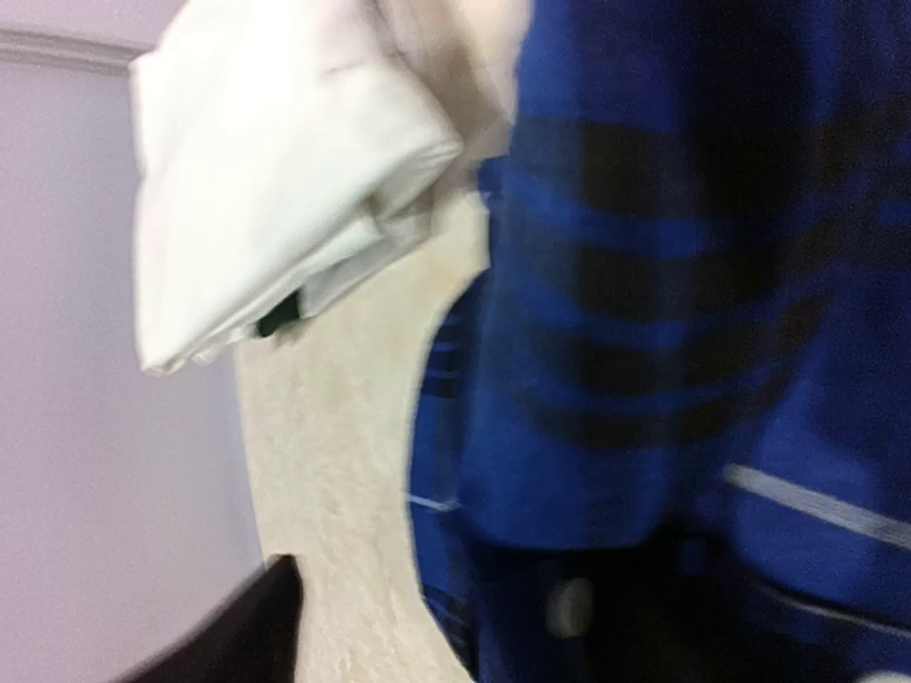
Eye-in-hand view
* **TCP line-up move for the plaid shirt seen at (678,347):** right: 0.037 m, up: 0.053 m
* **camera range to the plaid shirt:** 0.074 m
